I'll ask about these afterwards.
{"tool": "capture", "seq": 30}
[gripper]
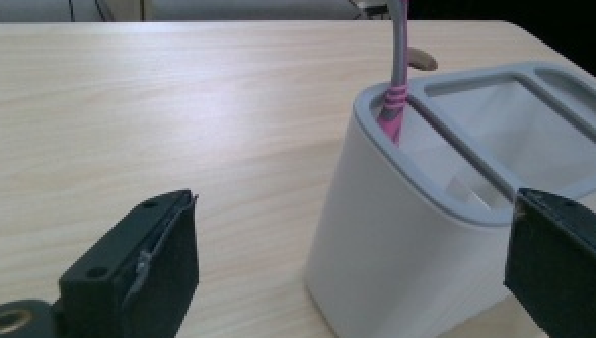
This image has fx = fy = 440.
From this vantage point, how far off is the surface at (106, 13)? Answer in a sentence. Looking through the camera, the surface at (106, 13) is about 1.368 meters away.
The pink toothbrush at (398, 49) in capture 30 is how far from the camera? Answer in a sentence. In camera coordinates, the pink toothbrush at (398, 49) in capture 30 has a depth of 0.167 meters.
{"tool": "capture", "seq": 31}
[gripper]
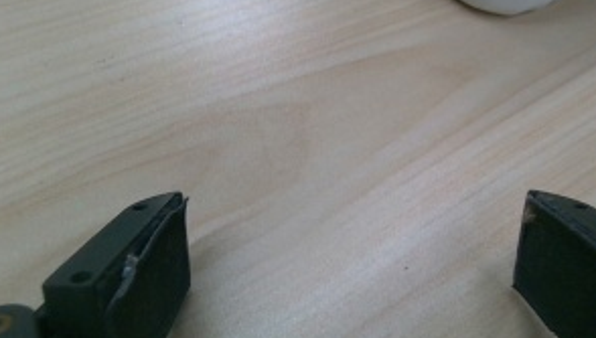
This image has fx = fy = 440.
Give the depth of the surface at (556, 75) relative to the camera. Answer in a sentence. The estimated depth of the surface at (556, 75) from the camera is 0.142 meters.
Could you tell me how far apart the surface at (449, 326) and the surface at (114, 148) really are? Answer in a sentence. The straight-line distance between the surface at (449, 326) and the surface at (114, 148) is 0.099 meters.
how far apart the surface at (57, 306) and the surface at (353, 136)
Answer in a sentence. Going straight from the surface at (57, 306) to the surface at (353, 136) covers 0.088 meters.
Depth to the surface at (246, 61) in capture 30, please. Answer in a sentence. Seen from the camera, the surface at (246, 61) in capture 30 lies at a depth of 0.388 meters.
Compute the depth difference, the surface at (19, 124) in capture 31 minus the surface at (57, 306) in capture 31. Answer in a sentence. The surface at (19, 124) in capture 31 sits deeper in the scene than the surface at (57, 306) in capture 31, by 0.067 meters.
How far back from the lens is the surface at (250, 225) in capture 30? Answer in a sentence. The camera's distance to the surface at (250, 225) in capture 30 comes out to 0.255 meters.
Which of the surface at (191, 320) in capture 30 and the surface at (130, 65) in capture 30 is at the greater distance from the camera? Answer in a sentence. When the surface at (191, 320) in capture 30 and the surface at (130, 65) in capture 30 are compared by camera distance, the farther is the surface at (130, 65) in capture 30.
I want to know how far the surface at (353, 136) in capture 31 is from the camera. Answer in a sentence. The depth of the surface at (353, 136) in capture 31 is 0.128 meters.
